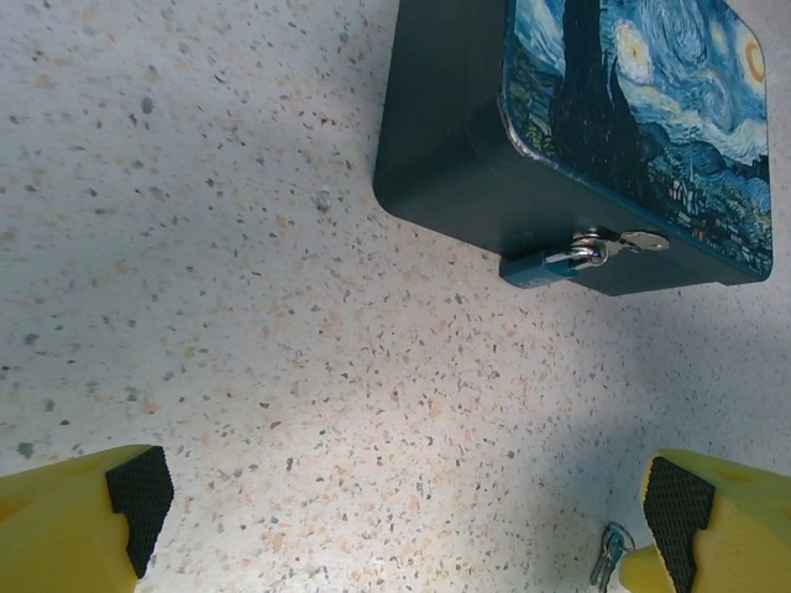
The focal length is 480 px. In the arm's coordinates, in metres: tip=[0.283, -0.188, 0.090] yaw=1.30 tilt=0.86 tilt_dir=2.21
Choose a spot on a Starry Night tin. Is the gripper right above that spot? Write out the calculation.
Starry Night tin: at (643, 99)
Spot straight below the gripper: (264, 434)
Offset right in the image: about 0.106 m
Offset up in the image: about 0.117 m
Image right, in the arm's axes = (cos(yaw), sin(yaw)) = (cos(1.30), sin(1.30)) = (0.267, 0.964)
Image up, in the arm's axes = (-sin(yaw), cos(yaw)) = (-0.964, 0.267)
Move = offset right * image right + offset up * image up = 0.106 * (0.267, 0.964) + 0.117 * (-0.964, 0.267) = (-0.084, 0.133) m
Target = tip + move = (0.283, -0.188) + (-0.084, 0.133) = (0.199, -0.055) m
Length of the move = sqrt((-0.084)^2 + 0.133^2) = 0.157 m
Lined up (within 0.02 m)? 0.157 >= 0.02, so no
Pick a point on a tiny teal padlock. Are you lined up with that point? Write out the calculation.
Tiny teal padlock: at (548, 263)
Spot straight below the gripper: (264, 434)
Offset right in the image: about 0.111 m
Offset up in the image: about 0.066 m
Image right, in the arm's axes = (cos(yaw), sin(yaw)) = (cos(1.30), sin(1.30)) = (0.267, 0.964)
Image up, in the arm's axes = (-sin(yaw), cos(yaw)) = (-0.964, 0.267)
Move = offset right * image right + offset up * image up = 0.111 * (0.267, 0.964) + 0.066 * (-0.964, 0.267) = (-0.034, 0.125) m
Target = tip + move = (0.283, -0.188) + (-0.034, 0.125) = (0.249, -0.063) m
Length of the move = sqrt((-0.034)^2 + 0.125^2) = 0.130 m
Lined up (within 0.02 m)? 0.130 >= 0.02, so no
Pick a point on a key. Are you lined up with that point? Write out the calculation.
Key: at (608, 556)
Spot straight below the gripper: (264, 434)
Offset right in the image: about 0.182 m
Offset up in the image: about -0.072 m
Image right, in the arm's axes = (cos(yaw), sin(yaw)) = (cos(1.30), sin(1.30)) = (0.267, 0.964)
Image up, in the arm's axes = (-sin(yaw), cos(yaw)) = (-0.964, 0.267)
Move = offset right * image right + offset up * image up = 0.182 * (0.267, 0.964) + (-0.072) * (-0.964, 0.267) = (0.118, 0.156) m
Target = tip + move = (0.283, -0.188) + (0.118, 0.156) = (0.401, -0.032) m
Length of the move = sqrt(0.118^2 + 0.156^2) = 0.196 m
Lined up (within 0.02 m)? 0.196 >= 0.02, so no
